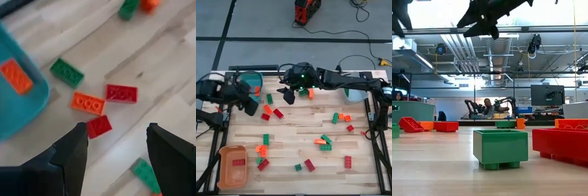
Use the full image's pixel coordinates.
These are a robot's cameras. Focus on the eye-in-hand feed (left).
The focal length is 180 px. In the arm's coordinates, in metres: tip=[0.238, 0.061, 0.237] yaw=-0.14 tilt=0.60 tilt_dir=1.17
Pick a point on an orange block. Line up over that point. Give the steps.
Orange block: pixel (88, 102)
Spot straight below the gripper: (86, 137)
Gap right in the image ≈ 0.003 m
Gap up in the image ≈ 0.067 m
Image right, in the arm's axes = (cos(yaw), sin(yaw)) = (cos(-0.14), sin(-0.14)) = (0.990, -0.140)
Image up, in the arm's axes = (-sin(yaw), cos(yaw)) = (0.140, 0.990)
Move = gap right × image right + gap up × image up = 0.003 × (0.990, -0.140) + 0.067 × (0.140, 0.990) = (0.012, 0.066) m
New position = tip + move = (0.238, 0.061) + (0.012, 0.066) = (0.250, 0.127) m
Length of the move = √(0.012² + 0.066²) = 0.067 m
Already lined up (within 0.02 m)? 0.067 ≥ 0.02, so no
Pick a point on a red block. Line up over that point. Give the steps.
Red block: pixel (99, 126)
Spot straight below the gripper: (86, 137)
Gap right in the image ≈ 0.024 m
Gap up in the image ≈ 0.021 m
Image right, in the arm's axes = (cos(yaw), sin(yaw)) = (cos(-0.14), sin(-0.14)) = (0.990, -0.140)
Image up, in the arm's axes = (-sin(yaw), cos(yaw)) = (0.140, 0.990)
Move = gap right × image right + gap up × image up = 0.024 × (0.990, -0.140) + 0.021 × (0.140, 0.990) = (0.027, 0.017) m
New position = tip + move = (0.238, 0.061) + (0.027, 0.017) = (0.265, 0.078) m
Length of the move = √(0.027² + 0.017²) = 0.032 m
Already lined up (within 0.02 m)? 0.032 ≥ 0.02, so no
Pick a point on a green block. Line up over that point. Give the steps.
Green block: pixel (66, 73)
Spot straight below the gripper: (86, 137)
Gap right in the image ≈ -0.042 m
Gap up in the image ≈ 0.125 m
Image right, in the arm's axes = (cos(yaw), sin(yaw)) = (cos(-0.14), sin(-0.14)) = (0.990, -0.140)
Image up, in the arm's axes = (-sin(yaw), cos(yaw)) = (0.140, 0.990)
Move = gap right × image right + gap up × image up = -0.042 × (0.990, -0.140) + 0.125 × (0.140, 0.990) = (-0.024, 0.130) m
New position = tip + move = (0.238, 0.061) + (-0.024, 0.130) = (0.214, 0.191) m
Length of the move = √((-0.024)² + 0.130²) = 0.132 m
Already lined up (within 0.02 m)? 0.132 ≥ 0.02, so no
